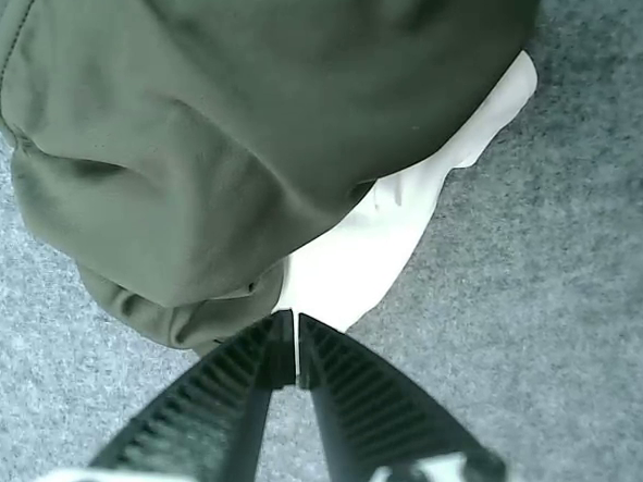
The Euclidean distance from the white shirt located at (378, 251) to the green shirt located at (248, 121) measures eight centimetres.
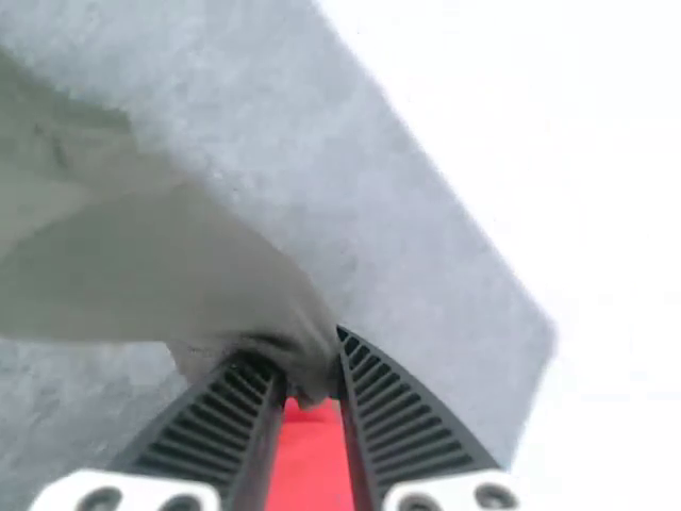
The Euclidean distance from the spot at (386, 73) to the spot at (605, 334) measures forty-one centimetres.
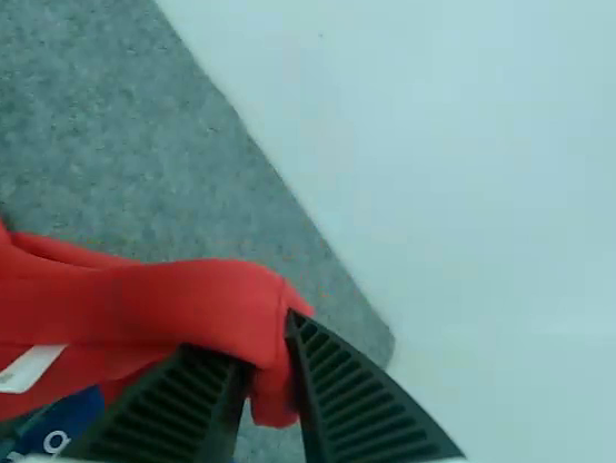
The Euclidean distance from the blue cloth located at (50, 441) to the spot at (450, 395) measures forty-five centimetres.
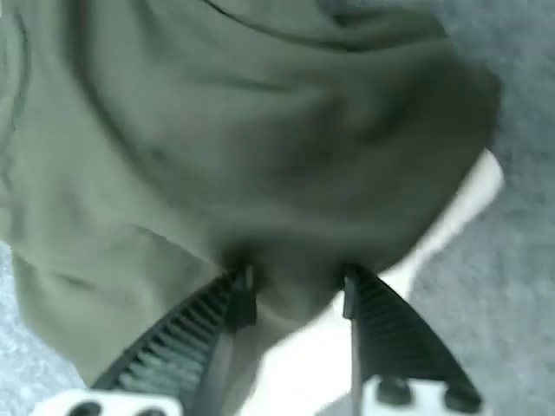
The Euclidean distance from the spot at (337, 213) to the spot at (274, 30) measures six centimetres.
